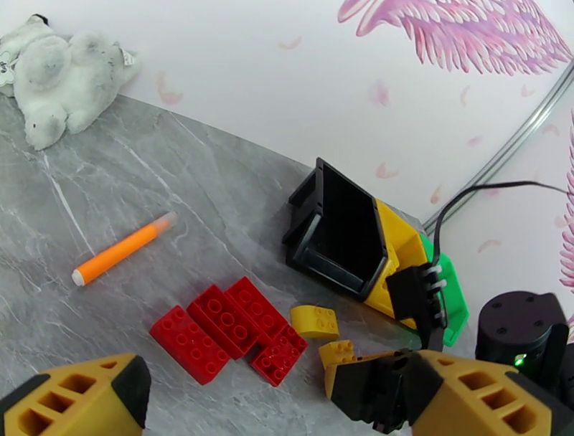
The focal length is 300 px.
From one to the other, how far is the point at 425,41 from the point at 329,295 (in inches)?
18.61

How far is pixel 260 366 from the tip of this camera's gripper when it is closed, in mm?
170

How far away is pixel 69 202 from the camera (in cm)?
24.6

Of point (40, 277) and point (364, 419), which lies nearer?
point (40, 277)

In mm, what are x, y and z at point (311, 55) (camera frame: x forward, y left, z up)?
(423, -52, 269)

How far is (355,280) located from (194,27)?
416mm

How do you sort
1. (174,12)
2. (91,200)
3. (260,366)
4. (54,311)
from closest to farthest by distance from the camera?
(54,311) → (260,366) → (91,200) → (174,12)

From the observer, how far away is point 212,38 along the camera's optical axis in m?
0.372

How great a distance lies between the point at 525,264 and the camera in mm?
564

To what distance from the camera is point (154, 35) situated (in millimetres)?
344

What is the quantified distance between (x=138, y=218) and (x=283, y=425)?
25.0cm

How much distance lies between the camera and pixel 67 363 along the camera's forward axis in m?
0.163

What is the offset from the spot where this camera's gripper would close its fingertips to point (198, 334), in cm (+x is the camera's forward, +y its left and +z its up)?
(14.1, 6.8, -4.2)

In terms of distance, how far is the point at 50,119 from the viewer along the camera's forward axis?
23.4cm

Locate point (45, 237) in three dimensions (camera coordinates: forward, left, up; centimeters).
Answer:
(20.9, 21.1, -1.1)

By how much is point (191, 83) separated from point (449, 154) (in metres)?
0.606

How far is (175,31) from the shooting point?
0.348 metres

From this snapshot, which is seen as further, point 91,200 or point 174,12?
point 174,12

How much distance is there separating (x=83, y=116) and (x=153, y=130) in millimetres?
116

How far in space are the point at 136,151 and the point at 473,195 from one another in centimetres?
84.9

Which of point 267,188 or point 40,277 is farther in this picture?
point 267,188

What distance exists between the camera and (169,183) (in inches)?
13.68

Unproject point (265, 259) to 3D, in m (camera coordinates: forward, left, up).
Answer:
(0.361, 0.015, -0.042)

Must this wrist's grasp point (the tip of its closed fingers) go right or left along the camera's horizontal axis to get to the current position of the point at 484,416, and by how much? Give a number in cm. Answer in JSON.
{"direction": "right", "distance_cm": 4.6}

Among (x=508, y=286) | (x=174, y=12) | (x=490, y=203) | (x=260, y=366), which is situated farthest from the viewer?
(x=490, y=203)

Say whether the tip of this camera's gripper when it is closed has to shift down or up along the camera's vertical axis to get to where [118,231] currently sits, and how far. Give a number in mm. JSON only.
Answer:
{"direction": "up", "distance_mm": 42}

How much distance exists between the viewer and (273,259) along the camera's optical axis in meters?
0.367
